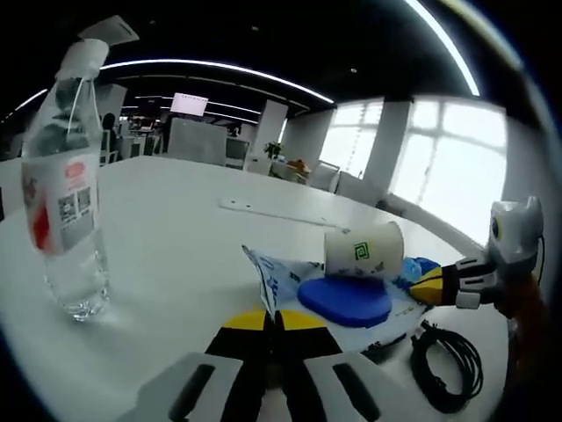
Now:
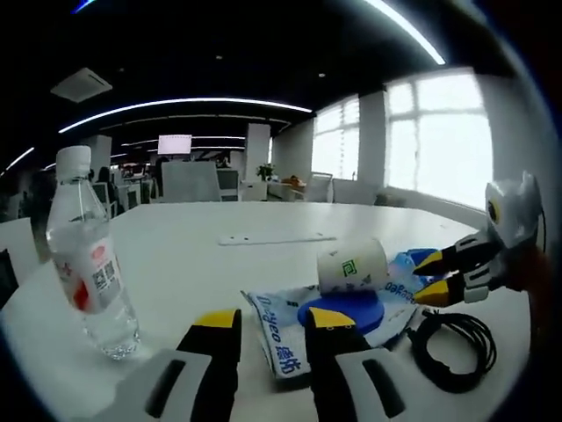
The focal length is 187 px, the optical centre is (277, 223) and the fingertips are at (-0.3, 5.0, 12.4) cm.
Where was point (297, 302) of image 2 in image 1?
[299, 277]
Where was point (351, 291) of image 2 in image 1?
[359, 277]
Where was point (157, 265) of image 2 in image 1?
[146, 215]
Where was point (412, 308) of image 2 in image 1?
[419, 309]
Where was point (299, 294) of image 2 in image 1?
[303, 269]
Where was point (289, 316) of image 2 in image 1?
[290, 289]
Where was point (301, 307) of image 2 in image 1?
[302, 284]
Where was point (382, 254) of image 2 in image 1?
[401, 243]
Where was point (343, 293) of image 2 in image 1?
[350, 277]
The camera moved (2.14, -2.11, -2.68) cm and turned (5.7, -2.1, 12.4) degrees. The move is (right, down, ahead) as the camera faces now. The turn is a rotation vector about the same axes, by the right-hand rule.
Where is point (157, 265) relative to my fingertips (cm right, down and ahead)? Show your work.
Match in image 1: (146, 215)
Lens distortion: too large to triangulate
Depth ≈ 27.1 cm
Right of the camera ≈ -20.8 cm
Down from the camera ≈ 7.3 cm
Offset = (right, down, depth) - fingertips = (-20.8, 7.3, 27.1) - (-0.3, 5.0, 12.4) = (-20.5, 2.3, 14.7) cm
Between the fingers? no
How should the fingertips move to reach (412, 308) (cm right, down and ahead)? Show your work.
Match in image 1: (419, 309)
Lens distortion: too large to triangulate
Depth ≈ 16.4 cm
Right of the camera ≈ 16.4 cm
Down from the camera ≈ 10.2 cm
Offset = (right, down, depth) - fingertips = (16.4, 10.2, 16.4) - (-0.3, 5.0, 12.4) = (16.7, 5.2, 4.0) cm
Between the fingers? no
